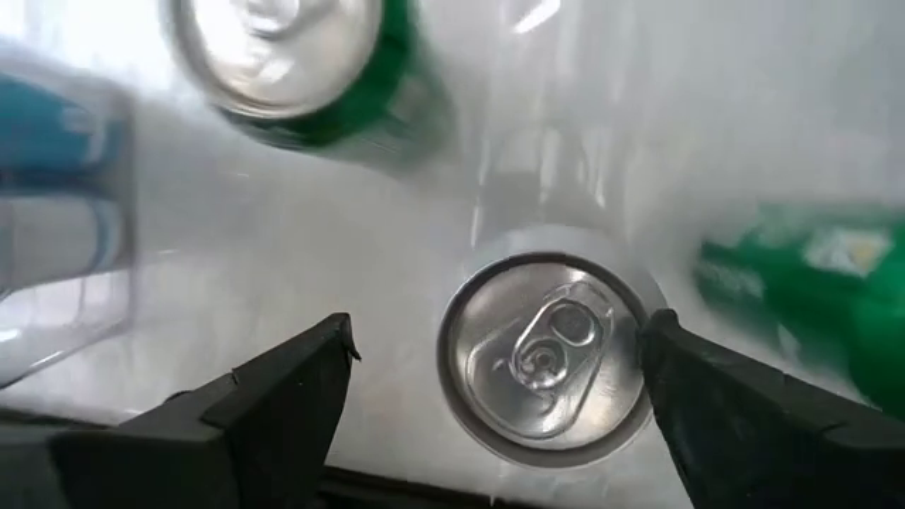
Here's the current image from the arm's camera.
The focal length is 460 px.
* **gripper tip distance to the silver-topped can @ 545,354:** 1.4 cm.
